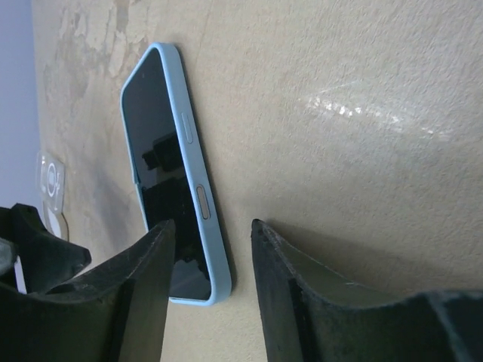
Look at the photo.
In this image, the phone case at [171, 60] sits on the gripper's left.
Projected onto the approach axis, the distance from the fingertips to the phone case at [171, 60] comes to 9.0 centimetres.
